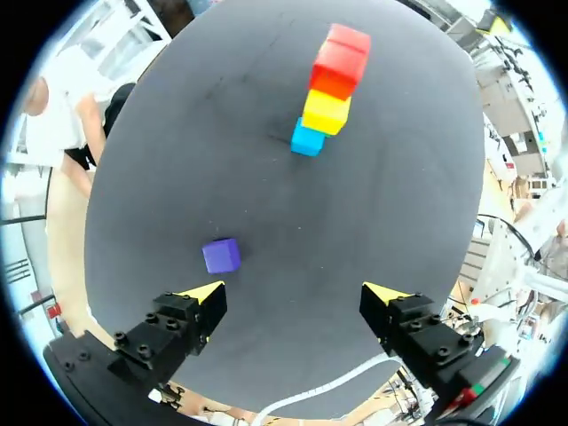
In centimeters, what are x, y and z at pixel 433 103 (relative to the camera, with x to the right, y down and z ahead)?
(24.9, -20.1, 21.2)

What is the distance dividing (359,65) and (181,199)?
0.743 feet

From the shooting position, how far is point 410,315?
5.8 cm

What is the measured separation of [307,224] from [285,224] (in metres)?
0.025

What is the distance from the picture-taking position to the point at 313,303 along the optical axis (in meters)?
0.216

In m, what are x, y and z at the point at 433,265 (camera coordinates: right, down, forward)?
(0.222, 0.077, 0.226)

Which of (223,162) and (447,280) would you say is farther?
(447,280)

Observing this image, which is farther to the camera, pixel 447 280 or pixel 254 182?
pixel 447 280

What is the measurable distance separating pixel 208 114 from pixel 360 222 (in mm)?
235

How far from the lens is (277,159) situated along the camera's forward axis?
204mm

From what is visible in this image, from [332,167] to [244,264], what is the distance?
0.498 ft

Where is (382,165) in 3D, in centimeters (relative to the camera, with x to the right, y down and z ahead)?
(11.5, -6.5, 21.2)

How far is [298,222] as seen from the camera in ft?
0.687

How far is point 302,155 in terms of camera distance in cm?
20.6

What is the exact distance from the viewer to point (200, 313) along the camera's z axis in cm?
7.3

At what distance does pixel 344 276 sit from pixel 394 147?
18.1 cm

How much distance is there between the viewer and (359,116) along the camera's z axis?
0.207 metres

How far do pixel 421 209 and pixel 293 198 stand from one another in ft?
0.595

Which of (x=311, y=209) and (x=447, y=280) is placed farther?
(x=447, y=280)

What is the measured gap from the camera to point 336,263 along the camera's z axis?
0.704ft

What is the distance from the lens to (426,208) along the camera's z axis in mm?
219
